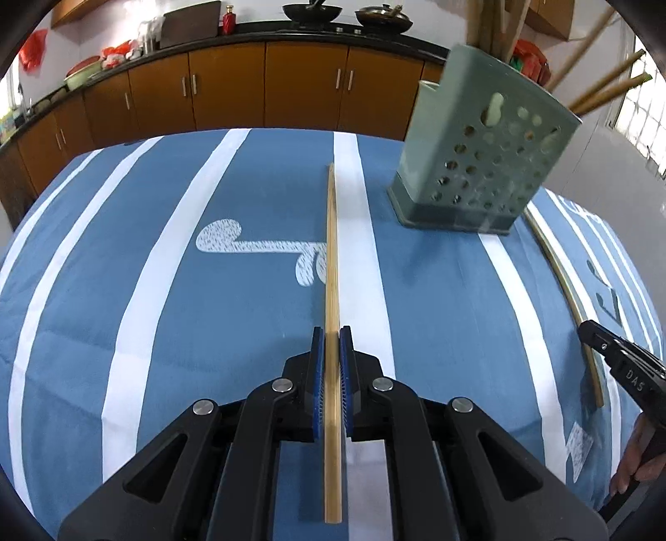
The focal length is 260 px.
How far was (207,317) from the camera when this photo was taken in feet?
0.42

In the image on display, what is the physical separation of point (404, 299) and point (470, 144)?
11.2 centimetres

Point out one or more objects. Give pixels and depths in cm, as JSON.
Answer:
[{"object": "bench", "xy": [125, 258], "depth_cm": 14.3}, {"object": "green perforated utensil holder", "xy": [483, 158], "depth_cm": 14.5}, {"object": "wooden chopstick", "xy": [331, 266], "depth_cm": 15.3}]

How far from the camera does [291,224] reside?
0.594 feet

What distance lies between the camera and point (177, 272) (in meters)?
0.14

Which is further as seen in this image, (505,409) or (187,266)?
(187,266)

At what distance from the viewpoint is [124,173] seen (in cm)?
20.7

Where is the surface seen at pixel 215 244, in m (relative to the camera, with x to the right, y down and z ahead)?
(-0.079, -0.018, 0.161)

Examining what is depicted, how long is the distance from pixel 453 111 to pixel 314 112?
122.7cm

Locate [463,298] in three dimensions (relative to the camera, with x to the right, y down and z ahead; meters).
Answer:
(0.090, 0.019, 0.159)

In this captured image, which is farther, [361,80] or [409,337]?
[361,80]

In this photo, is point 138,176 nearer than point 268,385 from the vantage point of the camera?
No

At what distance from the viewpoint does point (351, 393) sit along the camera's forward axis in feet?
0.24

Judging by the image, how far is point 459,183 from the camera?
0.17 metres

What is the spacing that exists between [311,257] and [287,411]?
0.11m

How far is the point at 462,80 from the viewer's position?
0.10 m

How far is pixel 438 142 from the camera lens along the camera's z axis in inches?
5.44

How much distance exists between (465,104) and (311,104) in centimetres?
121.5
